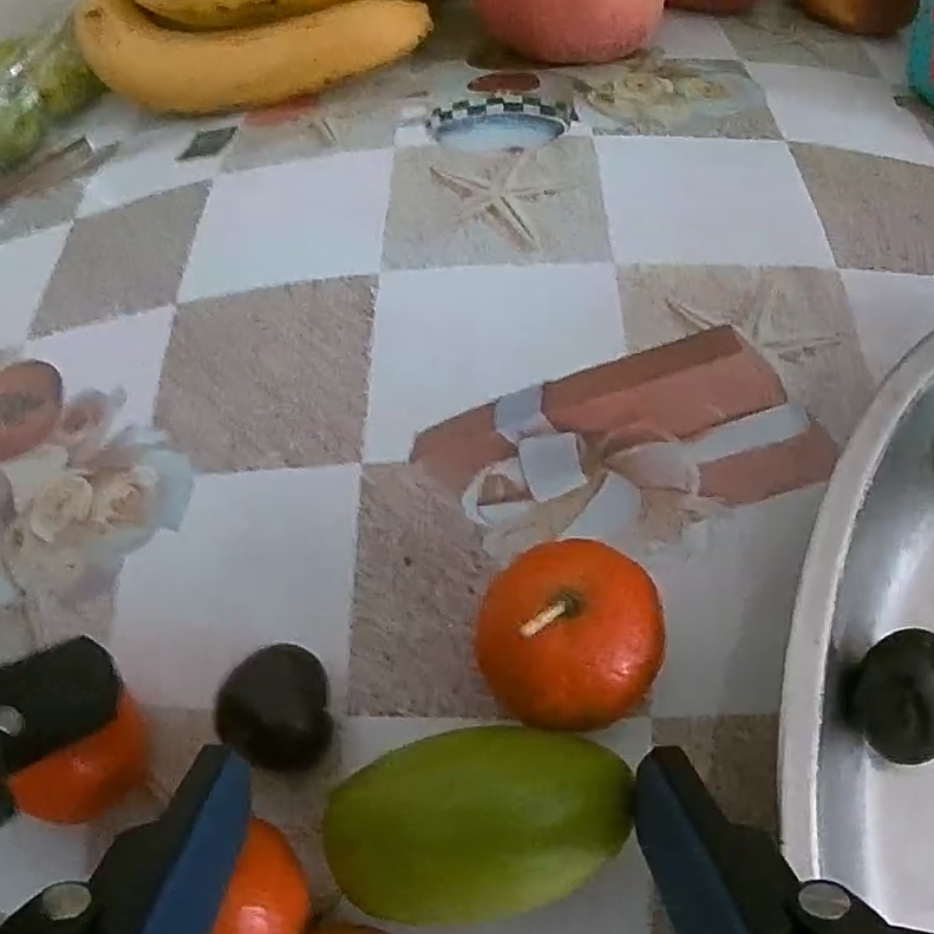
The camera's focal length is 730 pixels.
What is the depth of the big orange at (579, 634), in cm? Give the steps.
Actual size ≈ 3.5 cm
Endpoints: (475, 634), (664, 634)
Apparent size = 664 - 475 = 189 px
Distance = focal length × actual size / apparent size = 730 × 3.5 / 189 = 13.5 cm
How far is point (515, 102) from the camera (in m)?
0.221
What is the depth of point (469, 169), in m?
0.210
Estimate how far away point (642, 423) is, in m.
0.170
